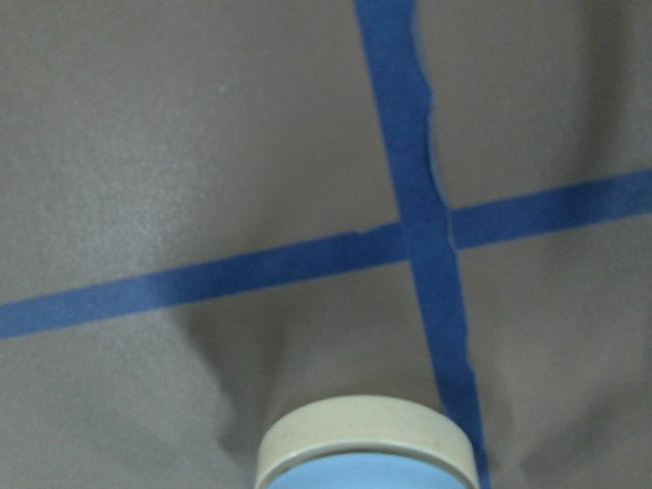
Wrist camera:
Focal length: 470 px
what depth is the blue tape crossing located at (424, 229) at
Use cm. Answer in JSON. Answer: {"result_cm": 11.1}
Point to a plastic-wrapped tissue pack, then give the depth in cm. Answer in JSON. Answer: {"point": null, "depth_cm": null}
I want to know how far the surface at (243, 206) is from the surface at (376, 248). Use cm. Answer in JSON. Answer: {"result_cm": 3.3}
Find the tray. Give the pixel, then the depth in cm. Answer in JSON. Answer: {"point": null, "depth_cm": null}
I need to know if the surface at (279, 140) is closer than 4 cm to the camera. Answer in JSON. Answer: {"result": false}
